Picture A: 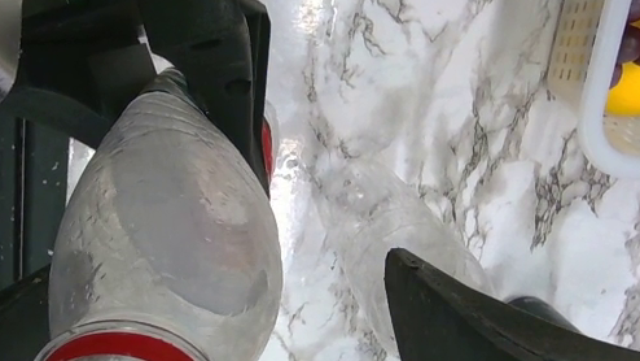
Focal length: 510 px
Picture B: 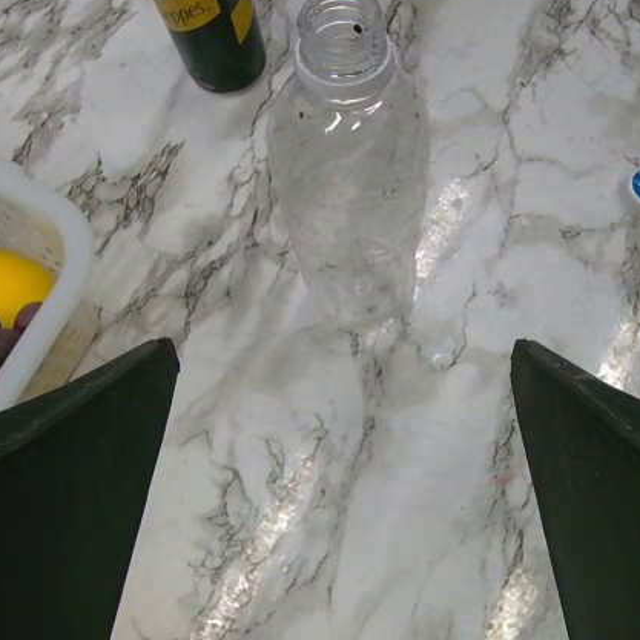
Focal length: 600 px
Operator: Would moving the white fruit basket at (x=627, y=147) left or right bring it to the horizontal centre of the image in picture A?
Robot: Left.
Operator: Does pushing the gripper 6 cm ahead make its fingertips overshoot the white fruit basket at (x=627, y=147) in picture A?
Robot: No.
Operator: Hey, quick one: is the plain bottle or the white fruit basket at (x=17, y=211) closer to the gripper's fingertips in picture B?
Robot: The plain bottle.
